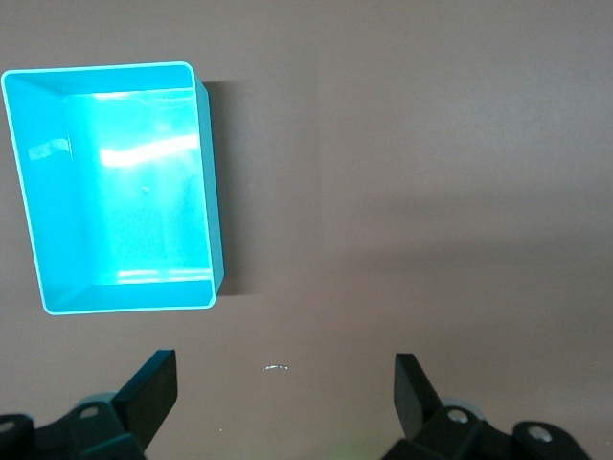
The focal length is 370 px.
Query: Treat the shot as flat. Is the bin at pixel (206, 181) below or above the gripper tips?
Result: The bin at pixel (206, 181) appears above the gripper tips in the shot.
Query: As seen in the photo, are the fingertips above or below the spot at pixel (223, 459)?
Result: In the photo, the fingertips are above the spot at pixel (223, 459).
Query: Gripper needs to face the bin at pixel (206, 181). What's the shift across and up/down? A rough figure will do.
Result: 0.13 m left and 0.10 m up should do it.
